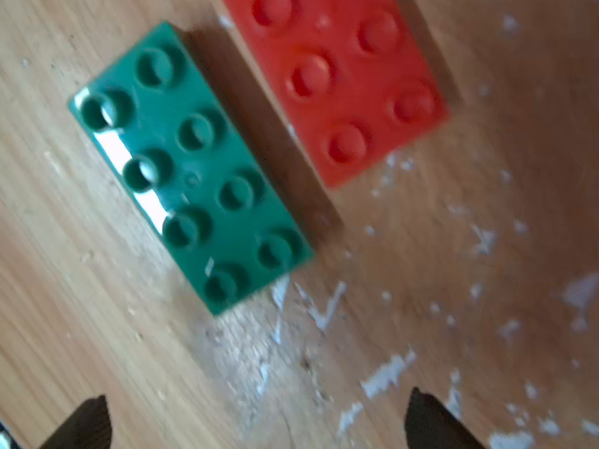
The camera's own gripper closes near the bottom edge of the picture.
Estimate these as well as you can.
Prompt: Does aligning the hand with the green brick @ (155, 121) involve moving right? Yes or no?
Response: No

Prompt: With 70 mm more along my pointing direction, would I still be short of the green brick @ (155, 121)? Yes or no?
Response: No

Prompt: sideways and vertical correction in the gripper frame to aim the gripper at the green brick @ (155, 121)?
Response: Left by 26 mm, up by 60 mm

